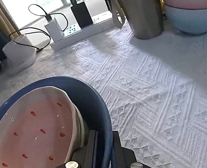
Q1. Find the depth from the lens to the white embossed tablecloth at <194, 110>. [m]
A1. Somewhere near 0.167 m.

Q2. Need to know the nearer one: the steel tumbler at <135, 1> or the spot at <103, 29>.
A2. It looks like the steel tumbler at <135, 1> is nearer.

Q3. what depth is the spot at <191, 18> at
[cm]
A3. It's roughly 21.9 cm from the lens.

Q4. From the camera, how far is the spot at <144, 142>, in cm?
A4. Its depth is about 16.5 cm.

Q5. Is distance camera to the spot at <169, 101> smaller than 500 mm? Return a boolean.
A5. True

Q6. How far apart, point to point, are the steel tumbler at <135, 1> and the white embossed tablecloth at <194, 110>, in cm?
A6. Close to 20.2 cm.

